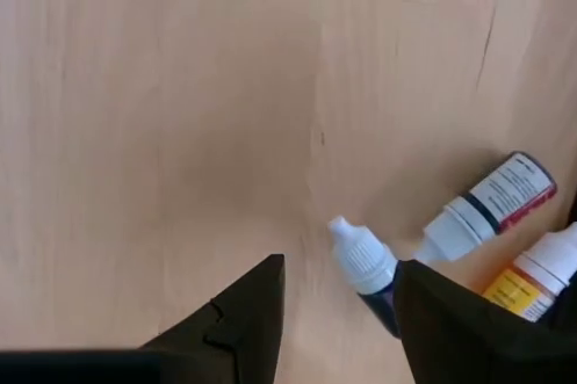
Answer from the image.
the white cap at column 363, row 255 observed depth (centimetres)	12.4
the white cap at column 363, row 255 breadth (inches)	0.6
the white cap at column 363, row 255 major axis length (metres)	0.027
